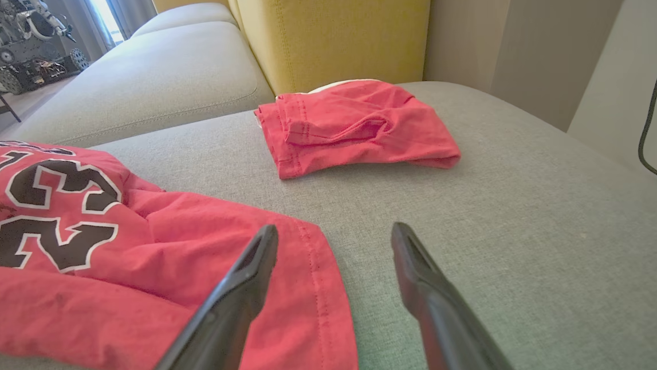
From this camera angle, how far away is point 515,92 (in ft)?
1.666

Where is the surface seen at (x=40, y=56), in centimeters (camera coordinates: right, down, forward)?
(-252.3, -113.0, 245.6)

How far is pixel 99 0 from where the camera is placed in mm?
2840

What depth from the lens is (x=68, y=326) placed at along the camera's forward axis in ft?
0.455

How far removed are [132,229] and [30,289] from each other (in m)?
0.059

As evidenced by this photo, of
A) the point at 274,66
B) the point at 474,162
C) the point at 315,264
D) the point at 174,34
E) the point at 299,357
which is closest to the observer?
the point at 299,357

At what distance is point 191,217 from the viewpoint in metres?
0.175

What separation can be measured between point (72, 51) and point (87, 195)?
136.15 inches

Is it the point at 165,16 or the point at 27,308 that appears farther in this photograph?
the point at 165,16

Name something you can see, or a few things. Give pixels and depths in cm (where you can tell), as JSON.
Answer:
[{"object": "yellow backrest", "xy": [330, 27], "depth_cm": 51.2}, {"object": "black cable", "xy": [649, 119]}]

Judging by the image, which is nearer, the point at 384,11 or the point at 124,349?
the point at 124,349

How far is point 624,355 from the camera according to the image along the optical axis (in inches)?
5.13

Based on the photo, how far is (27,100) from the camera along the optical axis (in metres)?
2.173

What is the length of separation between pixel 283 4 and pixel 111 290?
488 millimetres

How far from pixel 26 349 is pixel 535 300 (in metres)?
0.284

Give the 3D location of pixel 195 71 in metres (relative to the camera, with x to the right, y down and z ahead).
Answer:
(-0.314, -0.266, 0.687)

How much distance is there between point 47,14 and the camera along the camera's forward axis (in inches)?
95.83

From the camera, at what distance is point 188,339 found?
0.195 feet
